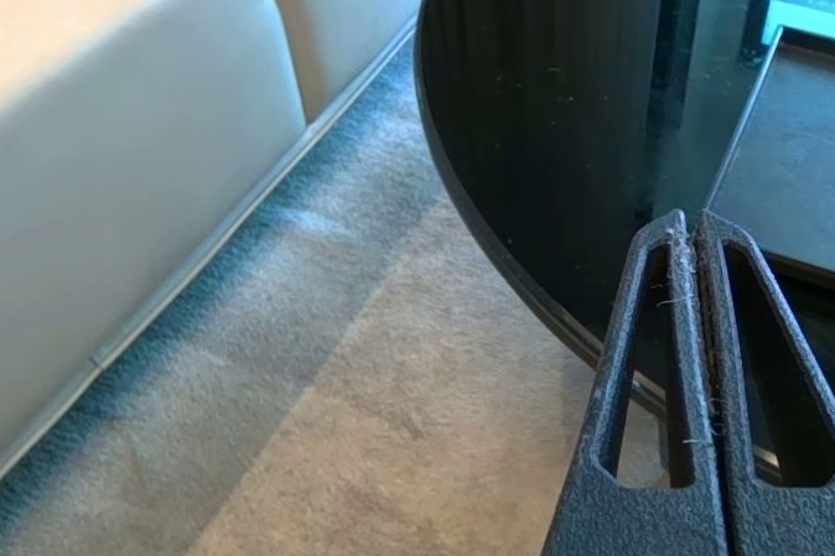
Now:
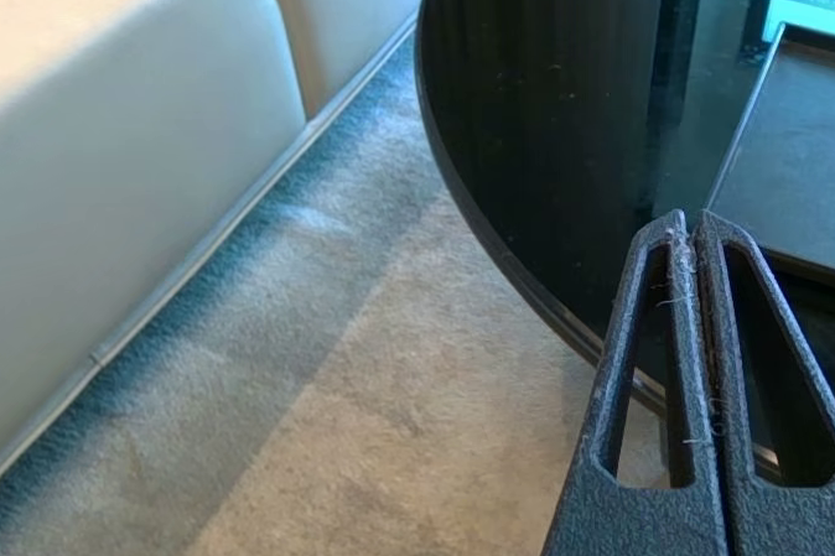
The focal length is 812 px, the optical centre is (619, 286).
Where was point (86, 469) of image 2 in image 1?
[86, 472]
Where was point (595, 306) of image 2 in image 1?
[594, 308]
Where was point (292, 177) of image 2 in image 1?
[292, 180]
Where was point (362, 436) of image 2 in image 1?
[362, 439]
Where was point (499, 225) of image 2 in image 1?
[498, 228]
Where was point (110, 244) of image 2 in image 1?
[111, 247]
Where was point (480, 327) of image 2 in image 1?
[479, 330]
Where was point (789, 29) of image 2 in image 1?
[787, 32]
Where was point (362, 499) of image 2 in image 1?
[362, 502]
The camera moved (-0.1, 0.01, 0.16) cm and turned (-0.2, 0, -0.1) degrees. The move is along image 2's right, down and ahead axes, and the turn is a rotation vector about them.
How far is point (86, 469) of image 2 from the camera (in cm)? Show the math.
Same point in image 1: (86, 472)
Lens distortion: small
With the camera's turn undone = (86, 472) rotated by (0.2, 0, 0.1) degrees = (86, 468)
Parallax in y = 468 − 469 = -1 px, too small to triangulate
Depth by eye ≈ 84.5 cm
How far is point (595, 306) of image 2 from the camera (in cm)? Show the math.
Same point in image 1: (594, 308)
Lens distortion: small
With the camera's turn undone = (594, 308) rotated by (0.2, 0, 0.1) degrees = (594, 305)
Parallax in x = 594 − 595 = -1 px, too small to triangulate
Depth by eye ≈ 45.8 cm
